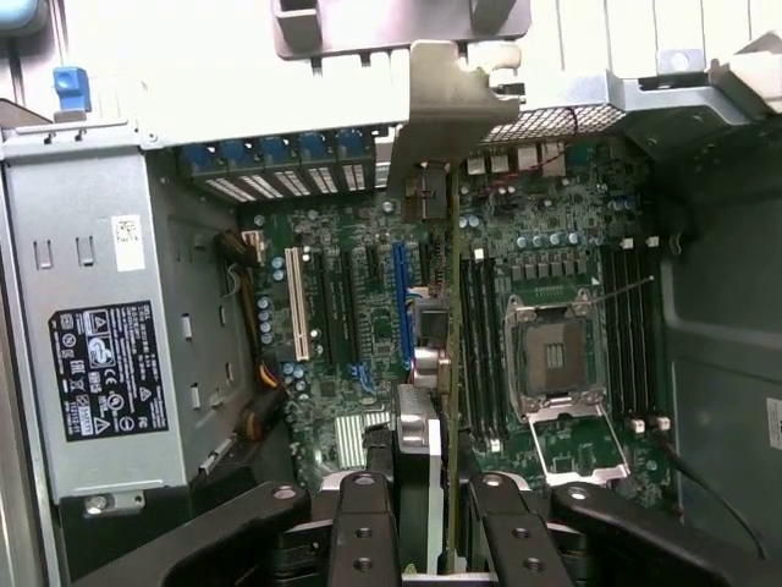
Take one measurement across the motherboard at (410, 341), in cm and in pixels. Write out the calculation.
Real size ≈ 31.0 cm
Edge pixels: (275, 354), (660, 320)
Size in the image = √((660 − 275)² + (354 − 320)²) = 386 px
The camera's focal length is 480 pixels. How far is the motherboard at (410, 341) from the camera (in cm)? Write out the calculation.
Depth = focal length × real size ÷ size in the image = 480 × 31.0 ÷ 386 = 38.5 cm
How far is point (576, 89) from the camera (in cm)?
22.7
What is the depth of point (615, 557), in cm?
9.2
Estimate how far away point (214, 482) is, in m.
0.25
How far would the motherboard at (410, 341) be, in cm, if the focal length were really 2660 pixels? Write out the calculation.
Depth = focal length × real size ÷ size in the image = 2660 × 31.0 ÷ 386 = 213.6 cm
